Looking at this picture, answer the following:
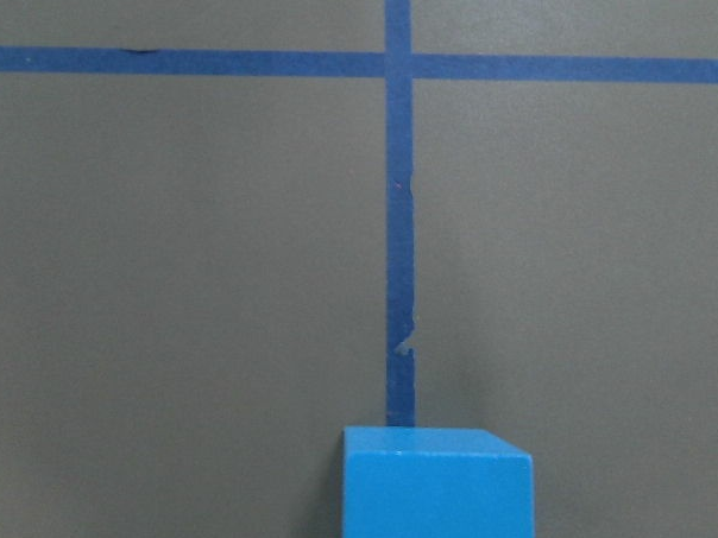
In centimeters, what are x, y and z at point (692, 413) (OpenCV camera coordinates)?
(11.7, 5.1, 18.9)

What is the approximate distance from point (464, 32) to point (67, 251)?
16.4 centimetres

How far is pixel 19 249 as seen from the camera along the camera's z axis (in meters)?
0.192

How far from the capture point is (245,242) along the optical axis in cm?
19.4

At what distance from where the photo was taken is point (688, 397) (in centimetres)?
19.0

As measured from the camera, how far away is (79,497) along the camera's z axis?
182 millimetres

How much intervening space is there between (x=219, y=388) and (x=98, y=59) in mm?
128

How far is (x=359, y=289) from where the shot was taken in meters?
0.193

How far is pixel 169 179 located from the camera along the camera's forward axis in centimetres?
19.7

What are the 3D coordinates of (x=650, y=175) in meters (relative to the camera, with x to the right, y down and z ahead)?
(0.107, -0.035, 0.201)

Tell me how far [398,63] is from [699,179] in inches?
4.69

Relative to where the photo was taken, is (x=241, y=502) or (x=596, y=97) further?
(x=596, y=97)

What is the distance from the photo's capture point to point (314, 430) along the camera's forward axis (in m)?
0.186

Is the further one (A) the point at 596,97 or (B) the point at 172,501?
(A) the point at 596,97

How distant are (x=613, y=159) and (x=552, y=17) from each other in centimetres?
5.9

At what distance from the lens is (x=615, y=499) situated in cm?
18.5

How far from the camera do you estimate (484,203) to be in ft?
0.650

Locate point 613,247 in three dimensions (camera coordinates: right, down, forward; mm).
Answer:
(92, -8, 197)

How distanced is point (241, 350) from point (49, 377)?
2.58 inches

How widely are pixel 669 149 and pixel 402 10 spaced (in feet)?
0.369
